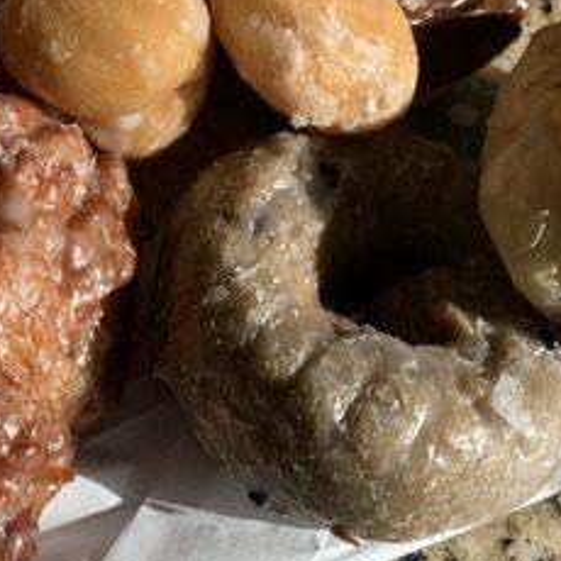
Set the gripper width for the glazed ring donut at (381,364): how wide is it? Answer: 0.090 metres
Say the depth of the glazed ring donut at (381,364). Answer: 0.413 metres
